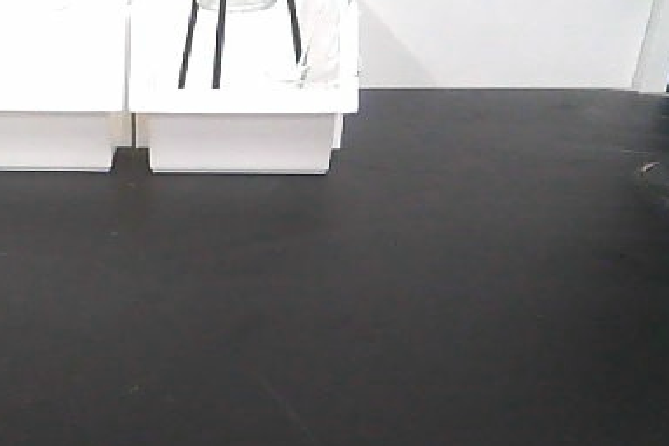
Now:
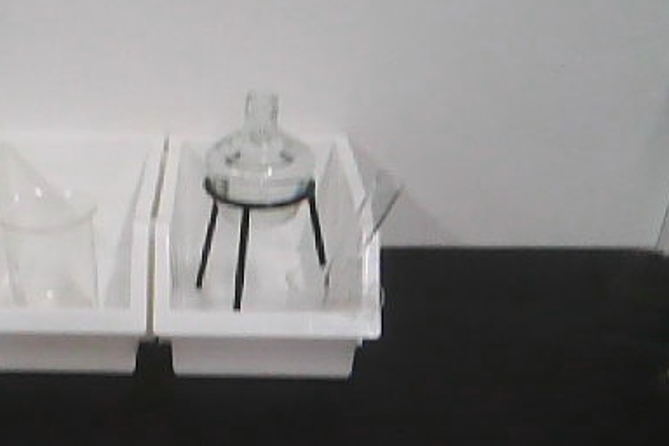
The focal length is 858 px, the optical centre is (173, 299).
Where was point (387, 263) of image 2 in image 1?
[366, 99]
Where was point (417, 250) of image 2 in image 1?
[395, 89]
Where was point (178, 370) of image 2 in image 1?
[155, 166]
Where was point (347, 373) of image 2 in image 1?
[324, 168]
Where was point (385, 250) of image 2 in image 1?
[364, 90]
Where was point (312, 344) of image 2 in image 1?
[290, 128]
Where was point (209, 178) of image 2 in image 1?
out of view
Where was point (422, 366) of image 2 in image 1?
[400, 164]
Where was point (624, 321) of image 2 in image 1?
[601, 135]
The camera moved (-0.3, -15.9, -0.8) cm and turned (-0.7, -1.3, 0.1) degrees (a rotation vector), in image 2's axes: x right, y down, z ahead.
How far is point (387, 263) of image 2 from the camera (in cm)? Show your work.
Match in image 1: (366, 99)
Lens distortion: small
Without the rotation = (366, 99) rotated by (0.7, 1.3, -0.1) degrees = (387, 86)
Disparity in y = 86 - 263 = -177 px
Pixels from centre = 86 - 299 = -213 px
Depth = (focal length * move down - pixels from centre * move ahead) / disparity = (858 * (-15.9) - (-213) * (-0.8)) / (-177) = (-13642.2 - 170.4) / (-177) = -13812.6 / (-177) = 78.0 cm
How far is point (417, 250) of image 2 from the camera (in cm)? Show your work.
Match in image 1: (395, 89)
Lens distortion: small
Without the rotation = (395, 89) rotated by (0.7, 1.3, -0.1) degrees = (416, 76)
Disparity in y = 76 - 250 = -174 px
Pixels from centre = 76 - 299 = -223 px
Depth = (focal length * move down - pixels from centre * move ahead) / disparity = (858 * (-15.9) - (-223) * (-0.8)) / (-174) = (-13642.2 - 178.4) / (-174) = -13820.6 / (-174) = 79.4 cm
